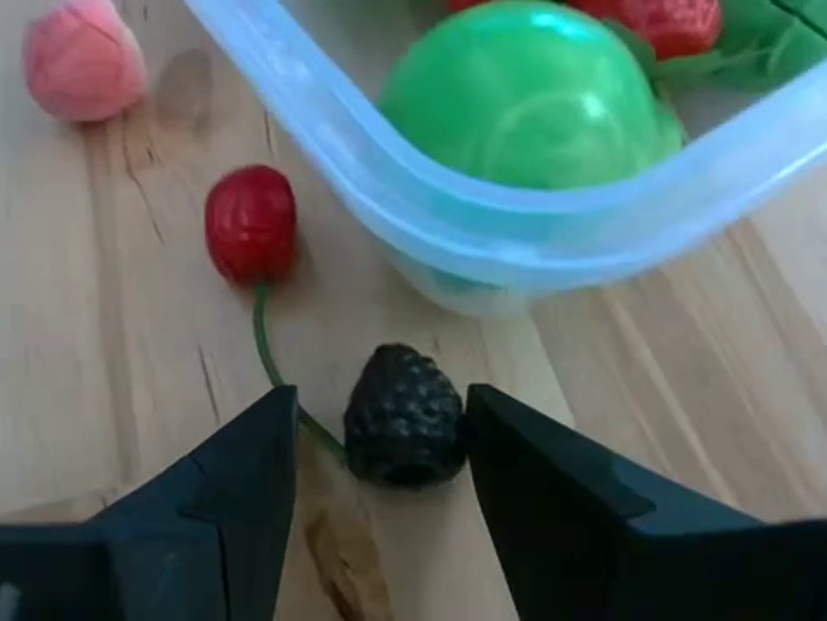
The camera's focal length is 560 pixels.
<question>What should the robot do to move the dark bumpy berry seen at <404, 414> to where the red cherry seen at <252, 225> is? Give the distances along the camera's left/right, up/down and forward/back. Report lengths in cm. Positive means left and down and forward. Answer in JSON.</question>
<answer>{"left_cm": 3.0, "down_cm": -3.7, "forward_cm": 1.4}</answer>
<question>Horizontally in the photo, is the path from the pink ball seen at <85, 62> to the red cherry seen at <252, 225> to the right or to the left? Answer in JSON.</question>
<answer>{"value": "right"}</answer>
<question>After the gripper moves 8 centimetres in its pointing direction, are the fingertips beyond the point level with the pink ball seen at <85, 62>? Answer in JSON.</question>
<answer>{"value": true}</answer>
